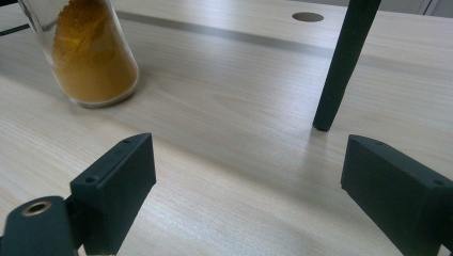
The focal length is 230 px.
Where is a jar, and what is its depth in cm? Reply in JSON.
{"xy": [91, 52], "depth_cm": 18.2}
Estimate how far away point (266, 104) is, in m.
0.21
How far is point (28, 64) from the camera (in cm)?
27.7
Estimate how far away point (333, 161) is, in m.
0.16
